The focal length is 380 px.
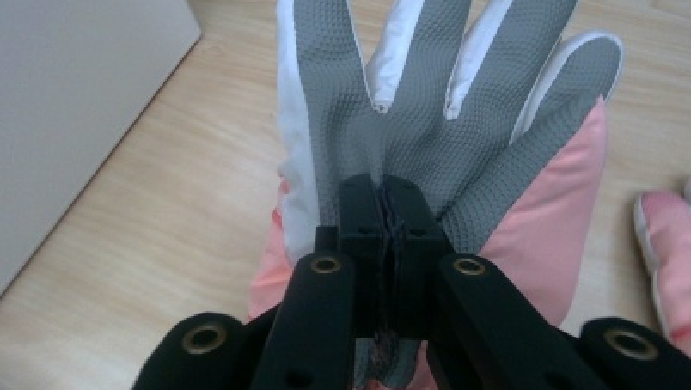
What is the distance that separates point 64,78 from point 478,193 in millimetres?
246

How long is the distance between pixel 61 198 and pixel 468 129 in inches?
10.30

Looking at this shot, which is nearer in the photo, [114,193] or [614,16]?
[114,193]

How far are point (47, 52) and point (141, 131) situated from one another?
0.084 meters

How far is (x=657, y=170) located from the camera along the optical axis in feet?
0.822

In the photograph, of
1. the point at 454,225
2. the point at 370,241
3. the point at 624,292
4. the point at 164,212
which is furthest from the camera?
the point at 164,212

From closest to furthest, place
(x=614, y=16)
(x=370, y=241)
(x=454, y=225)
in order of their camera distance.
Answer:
1. (x=370, y=241)
2. (x=454, y=225)
3. (x=614, y=16)

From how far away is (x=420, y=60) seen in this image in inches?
5.15

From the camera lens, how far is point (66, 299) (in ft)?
0.755

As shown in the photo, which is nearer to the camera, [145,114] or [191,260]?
[191,260]

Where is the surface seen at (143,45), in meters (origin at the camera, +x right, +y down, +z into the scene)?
(-0.148, -0.109, 0.267)

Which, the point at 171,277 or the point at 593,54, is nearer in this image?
the point at 593,54

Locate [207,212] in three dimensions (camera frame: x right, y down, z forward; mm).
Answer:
(-94, 12, 252)

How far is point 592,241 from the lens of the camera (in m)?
0.232

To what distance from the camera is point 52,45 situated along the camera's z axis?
0.682 feet

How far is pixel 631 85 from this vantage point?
11.11 inches

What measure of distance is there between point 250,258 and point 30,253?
0.146m

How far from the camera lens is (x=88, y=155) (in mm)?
254

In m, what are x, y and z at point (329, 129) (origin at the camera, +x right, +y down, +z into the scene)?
(-0.005, -0.021, 0.122)

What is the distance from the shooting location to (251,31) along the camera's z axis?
0.324 meters

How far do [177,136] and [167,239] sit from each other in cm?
8.2

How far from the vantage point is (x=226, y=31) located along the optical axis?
32.5 centimetres

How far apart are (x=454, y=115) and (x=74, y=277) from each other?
0.250 m
